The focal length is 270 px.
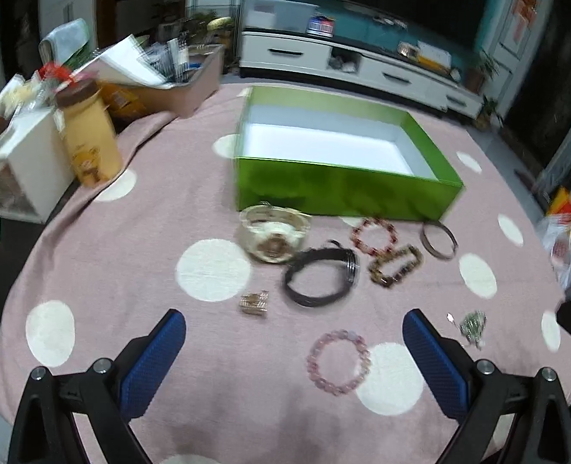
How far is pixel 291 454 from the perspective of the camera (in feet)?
0.49

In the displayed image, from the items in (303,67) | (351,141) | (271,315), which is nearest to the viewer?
(271,315)

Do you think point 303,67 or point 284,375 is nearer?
point 284,375

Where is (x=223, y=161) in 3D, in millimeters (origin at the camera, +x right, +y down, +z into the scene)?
(-85, -96, 346)

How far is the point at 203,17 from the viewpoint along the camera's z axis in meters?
1.34

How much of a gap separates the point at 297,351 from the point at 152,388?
0.499ft

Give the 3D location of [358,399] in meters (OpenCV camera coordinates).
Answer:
(0.060, 0.139, 0.182)

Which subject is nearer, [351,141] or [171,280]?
[171,280]

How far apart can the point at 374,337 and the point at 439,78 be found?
216.8 cm

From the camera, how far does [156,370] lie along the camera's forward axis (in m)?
0.08

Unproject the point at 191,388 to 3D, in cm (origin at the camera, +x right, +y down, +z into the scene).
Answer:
(-7.4, 12.3, 17.2)

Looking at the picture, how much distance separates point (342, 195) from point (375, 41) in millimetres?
2127

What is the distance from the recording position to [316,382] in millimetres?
189

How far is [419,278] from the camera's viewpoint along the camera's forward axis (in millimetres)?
269

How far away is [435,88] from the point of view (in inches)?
63.82

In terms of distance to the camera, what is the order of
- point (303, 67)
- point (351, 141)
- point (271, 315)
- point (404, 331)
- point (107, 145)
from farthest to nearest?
1. point (303, 67)
2. point (351, 141)
3. point (107, 145)
4. point (271, 315)
5. point (404, 331)

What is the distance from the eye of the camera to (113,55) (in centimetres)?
33.3

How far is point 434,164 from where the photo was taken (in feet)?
1.09

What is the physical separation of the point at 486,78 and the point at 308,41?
1.71 metres

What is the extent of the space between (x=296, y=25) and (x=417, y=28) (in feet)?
3.39

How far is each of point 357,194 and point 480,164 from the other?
46.4cm

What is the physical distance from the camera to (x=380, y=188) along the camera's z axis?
273 millimetres
